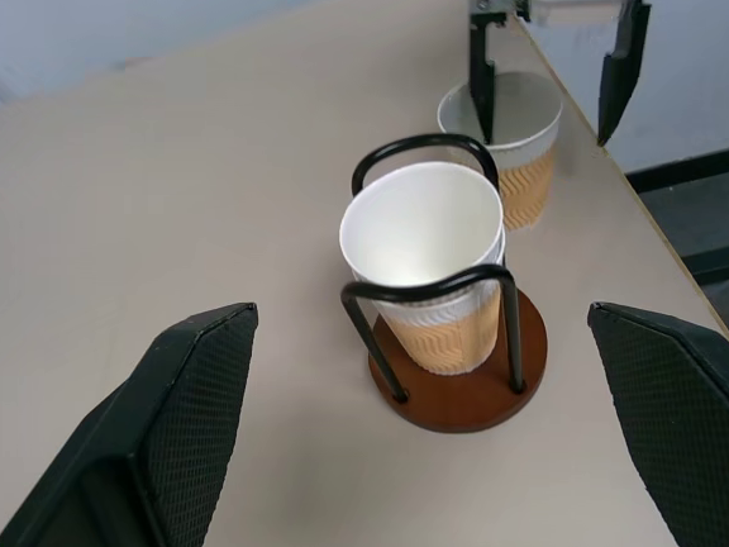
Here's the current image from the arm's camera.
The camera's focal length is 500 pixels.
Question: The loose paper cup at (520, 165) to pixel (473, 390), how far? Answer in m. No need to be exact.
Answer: 0.13

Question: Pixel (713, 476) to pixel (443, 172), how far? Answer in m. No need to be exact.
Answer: 0.18

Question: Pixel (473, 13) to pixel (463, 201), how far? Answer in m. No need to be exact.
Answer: 0.11

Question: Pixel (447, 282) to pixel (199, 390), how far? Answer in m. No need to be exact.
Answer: 0.13

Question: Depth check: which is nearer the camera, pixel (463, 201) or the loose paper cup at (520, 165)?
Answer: pixel (463, 201)

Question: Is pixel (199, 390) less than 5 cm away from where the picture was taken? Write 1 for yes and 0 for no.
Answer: 0

